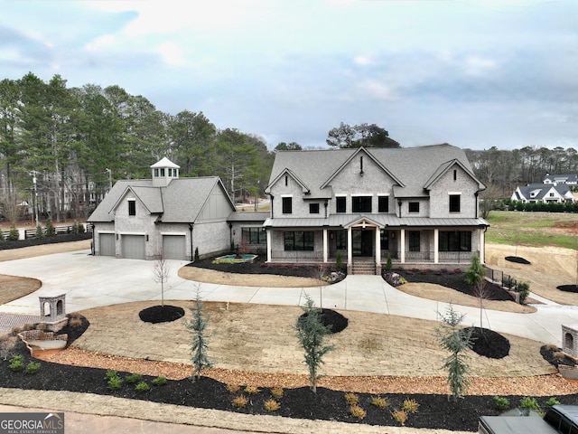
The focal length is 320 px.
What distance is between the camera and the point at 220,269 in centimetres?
2317

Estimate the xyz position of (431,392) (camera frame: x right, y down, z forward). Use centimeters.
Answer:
(404, 499, 912)

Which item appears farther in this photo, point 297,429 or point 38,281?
point 38,281

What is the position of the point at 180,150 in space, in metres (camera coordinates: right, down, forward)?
(-17.83, -10.87, 52.62)

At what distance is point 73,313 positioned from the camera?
14391 mm

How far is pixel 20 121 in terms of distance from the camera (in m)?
44.1

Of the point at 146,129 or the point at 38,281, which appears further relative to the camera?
the point at 146,129

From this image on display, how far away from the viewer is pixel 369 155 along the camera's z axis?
25312 millimetres

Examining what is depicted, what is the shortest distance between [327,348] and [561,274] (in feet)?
86.8

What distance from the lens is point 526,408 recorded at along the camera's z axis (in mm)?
7840

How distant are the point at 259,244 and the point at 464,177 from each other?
17.6 meters

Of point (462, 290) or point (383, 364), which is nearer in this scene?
point (383, 364)

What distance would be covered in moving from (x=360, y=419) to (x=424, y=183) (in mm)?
21532

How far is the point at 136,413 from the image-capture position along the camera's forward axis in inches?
291

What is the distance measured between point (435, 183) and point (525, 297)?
996cm

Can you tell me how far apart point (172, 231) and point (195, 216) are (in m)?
2.43

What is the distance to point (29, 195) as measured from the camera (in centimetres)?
4312

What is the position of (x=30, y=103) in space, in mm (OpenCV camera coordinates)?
(-34808, -15248, 43219)

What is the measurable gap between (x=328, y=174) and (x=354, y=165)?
250 cm

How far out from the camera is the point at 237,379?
9.77 metres

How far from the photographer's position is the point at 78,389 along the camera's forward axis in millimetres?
8617

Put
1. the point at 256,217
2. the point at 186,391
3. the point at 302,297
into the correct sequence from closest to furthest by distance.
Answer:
the point at 186,391 < the point at 302,297 < the point at 256,217

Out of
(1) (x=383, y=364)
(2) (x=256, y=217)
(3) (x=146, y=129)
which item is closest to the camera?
(1) (x=383, y=364)
